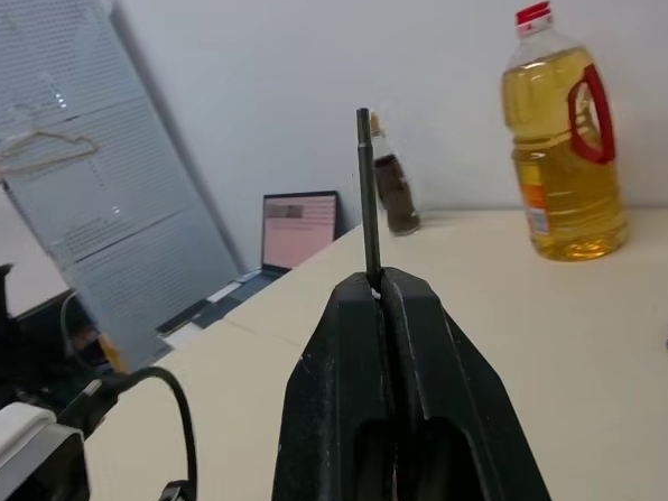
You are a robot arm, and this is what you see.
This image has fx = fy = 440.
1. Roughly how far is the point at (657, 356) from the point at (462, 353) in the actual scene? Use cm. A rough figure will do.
roughly 36 cm
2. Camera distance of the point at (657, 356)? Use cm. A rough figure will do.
roughly 34 cm
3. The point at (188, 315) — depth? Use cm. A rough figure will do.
roughly 121 cm
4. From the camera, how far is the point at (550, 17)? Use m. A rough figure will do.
roughly 0.43 m
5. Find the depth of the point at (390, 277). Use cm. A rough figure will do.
roughly 9 cm
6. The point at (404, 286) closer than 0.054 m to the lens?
no
